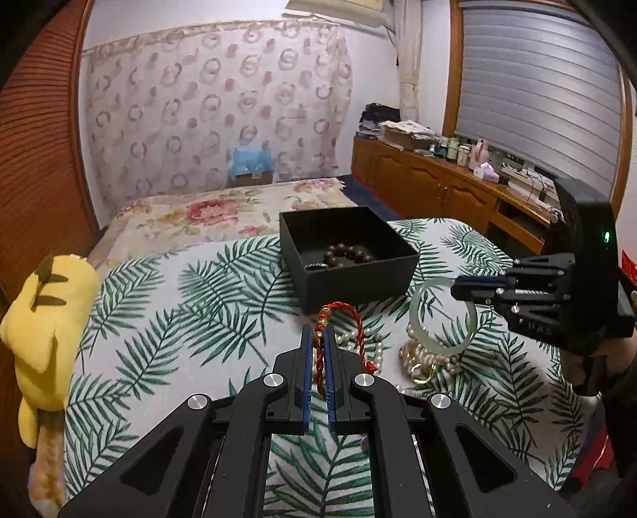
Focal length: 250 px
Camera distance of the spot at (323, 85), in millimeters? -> The depth is 1684mm.
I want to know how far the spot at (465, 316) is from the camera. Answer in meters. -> Roughly 0.254m.
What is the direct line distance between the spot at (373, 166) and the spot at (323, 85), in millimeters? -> Somewhere around 873mm.
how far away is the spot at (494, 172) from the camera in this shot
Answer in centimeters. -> I'd say 114.5cm.
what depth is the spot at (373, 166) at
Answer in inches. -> That's 77.9in.
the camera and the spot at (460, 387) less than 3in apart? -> No
